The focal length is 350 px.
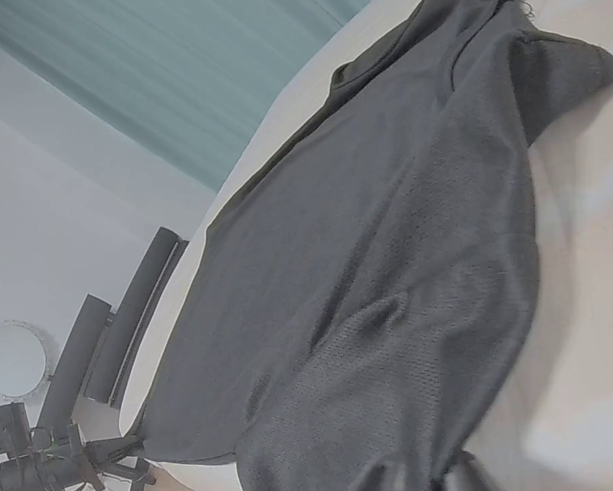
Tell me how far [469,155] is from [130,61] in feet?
8.383

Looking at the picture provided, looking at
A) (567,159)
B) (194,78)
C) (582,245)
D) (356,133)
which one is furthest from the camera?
(194,78)

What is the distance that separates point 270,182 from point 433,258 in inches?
15.49

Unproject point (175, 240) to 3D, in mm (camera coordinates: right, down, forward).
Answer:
(-931, -40, 2516)

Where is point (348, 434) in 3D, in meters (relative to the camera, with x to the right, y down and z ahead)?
(0.014, 0.078, 0.133)

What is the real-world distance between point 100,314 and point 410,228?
243.2cm

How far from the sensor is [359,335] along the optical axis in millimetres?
152

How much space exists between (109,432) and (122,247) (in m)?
1.178

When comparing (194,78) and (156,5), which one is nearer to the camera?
(156,5)

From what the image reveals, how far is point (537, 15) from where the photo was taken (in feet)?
0.576

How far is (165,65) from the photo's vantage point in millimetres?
2072

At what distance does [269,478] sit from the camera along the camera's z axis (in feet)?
0.550

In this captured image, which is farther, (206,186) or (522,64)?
(206,186)

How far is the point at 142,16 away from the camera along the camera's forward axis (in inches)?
71.69

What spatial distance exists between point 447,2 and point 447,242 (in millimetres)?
297

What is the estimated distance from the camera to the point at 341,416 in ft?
0.460

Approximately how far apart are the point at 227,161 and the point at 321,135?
2.337 m

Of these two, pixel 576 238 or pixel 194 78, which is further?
pixel 194 78

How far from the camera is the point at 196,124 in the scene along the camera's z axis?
7.875ft

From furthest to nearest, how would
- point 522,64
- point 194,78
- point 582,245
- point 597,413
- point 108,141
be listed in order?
point 108,141 → point 194,78 → point 522,64 → point 582,245 → point 597,413

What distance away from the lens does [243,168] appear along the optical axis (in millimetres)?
896

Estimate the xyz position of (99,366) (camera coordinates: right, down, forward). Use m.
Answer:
(-1.290, 0.682, 2.007)

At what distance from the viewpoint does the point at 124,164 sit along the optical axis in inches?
98.50
